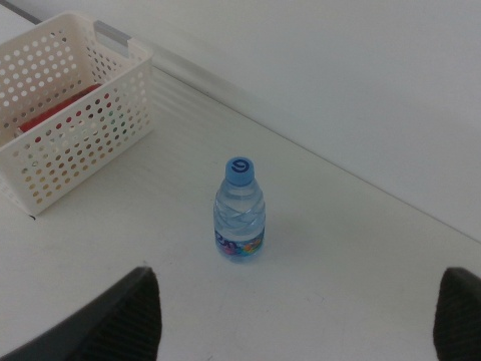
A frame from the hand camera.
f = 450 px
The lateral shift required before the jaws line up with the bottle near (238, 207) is 4.6 centimeters to the left.
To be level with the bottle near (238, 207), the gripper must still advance 37.3 centimeters.
